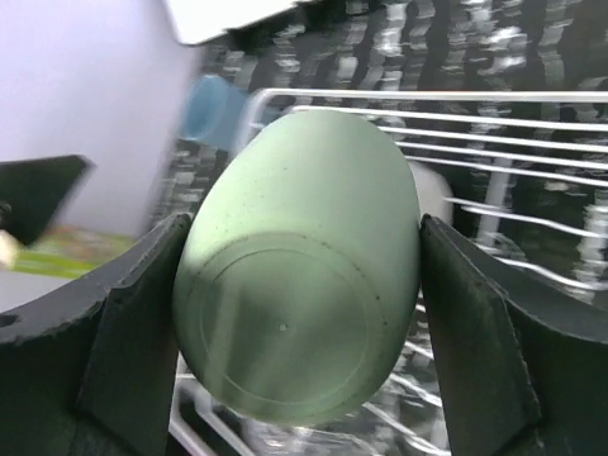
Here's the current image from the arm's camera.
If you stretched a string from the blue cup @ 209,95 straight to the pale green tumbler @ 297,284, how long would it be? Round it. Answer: ~51 cm
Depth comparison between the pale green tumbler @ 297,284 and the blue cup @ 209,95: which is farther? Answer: the blue cup
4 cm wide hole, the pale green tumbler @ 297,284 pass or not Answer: no
